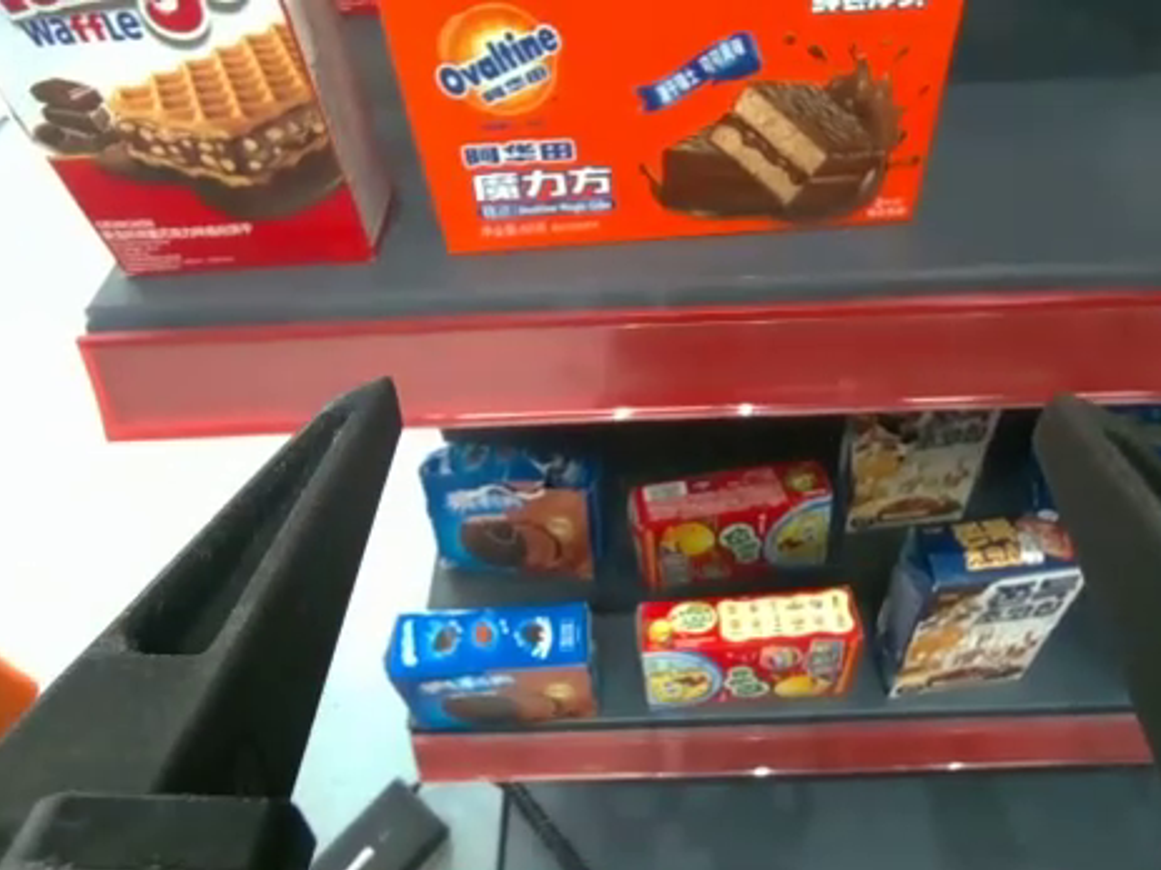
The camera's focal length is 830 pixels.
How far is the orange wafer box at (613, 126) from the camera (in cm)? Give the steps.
Actual span: about 17.2 cm
Edge pixels: (412, 126), (934, 126)
Span in the image = 934 - 412 = 522 px
Depth = focal length * actual span / span in the image = 830 * 17.2 / 522 = 27.3 cm
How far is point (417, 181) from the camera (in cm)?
33.4
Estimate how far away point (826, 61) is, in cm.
25.7
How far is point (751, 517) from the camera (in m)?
0.658
